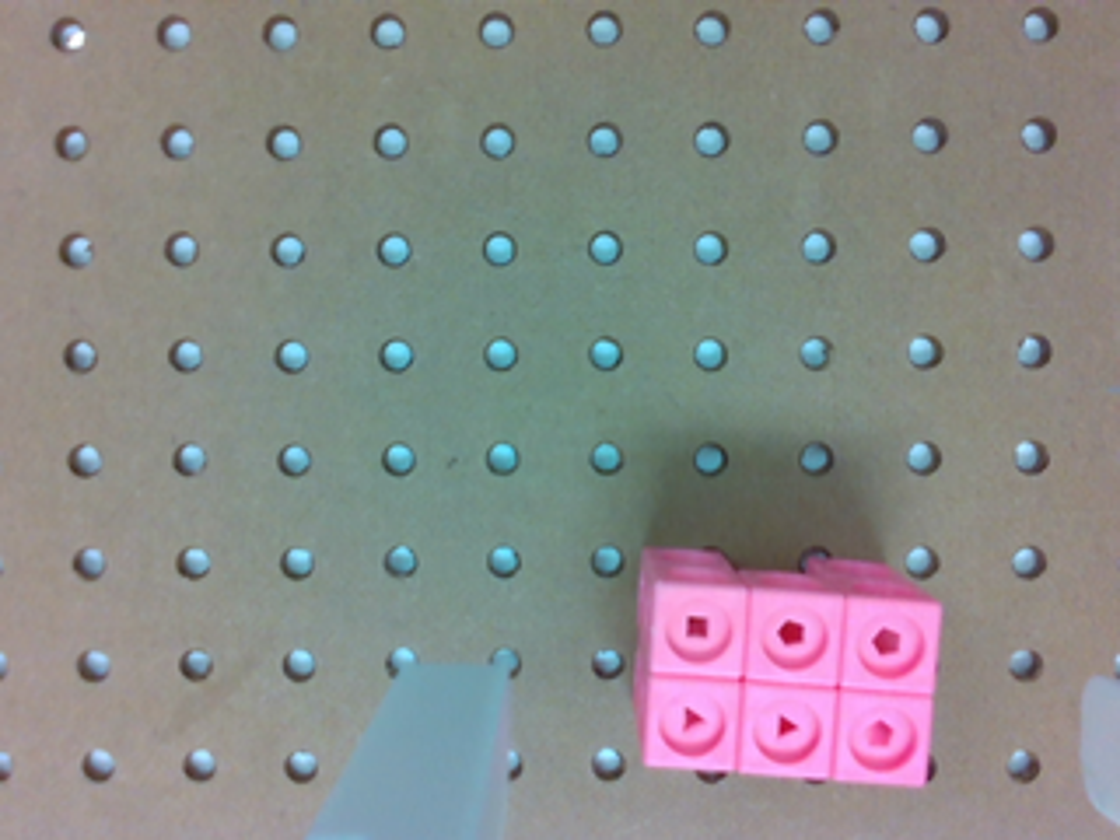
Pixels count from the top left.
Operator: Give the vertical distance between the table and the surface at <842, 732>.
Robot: Approx. 0.039 meters
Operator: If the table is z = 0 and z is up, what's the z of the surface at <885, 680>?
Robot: Approx. 0.039 meters
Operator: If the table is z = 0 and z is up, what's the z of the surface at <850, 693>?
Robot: Approx. 0.039 meters
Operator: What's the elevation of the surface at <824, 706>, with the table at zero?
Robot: Approx. 0.039 meters
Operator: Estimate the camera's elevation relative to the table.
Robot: Approx. 0.258 meters
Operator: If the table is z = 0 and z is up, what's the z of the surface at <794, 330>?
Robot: Approx. 0.000 meters
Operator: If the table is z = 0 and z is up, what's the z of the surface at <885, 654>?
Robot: Approx. 0.036 meters
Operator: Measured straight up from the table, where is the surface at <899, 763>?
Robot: Approx. 0.038 meters
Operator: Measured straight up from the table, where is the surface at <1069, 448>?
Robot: Approx. 0.000 meters
